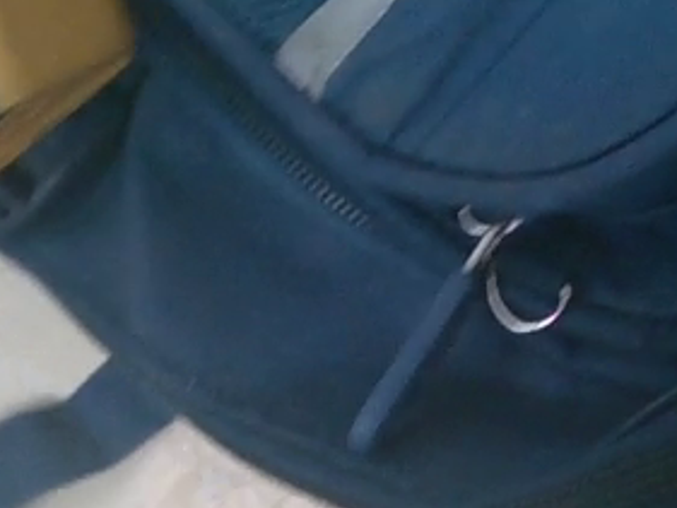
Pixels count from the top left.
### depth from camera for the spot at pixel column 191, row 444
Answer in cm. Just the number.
21.7

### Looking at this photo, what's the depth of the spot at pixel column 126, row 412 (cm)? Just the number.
22.4

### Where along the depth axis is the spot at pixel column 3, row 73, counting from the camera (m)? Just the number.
0.130

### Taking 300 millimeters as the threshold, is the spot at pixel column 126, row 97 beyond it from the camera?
no

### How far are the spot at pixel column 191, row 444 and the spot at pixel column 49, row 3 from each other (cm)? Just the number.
10.8

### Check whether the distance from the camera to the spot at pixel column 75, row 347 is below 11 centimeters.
no

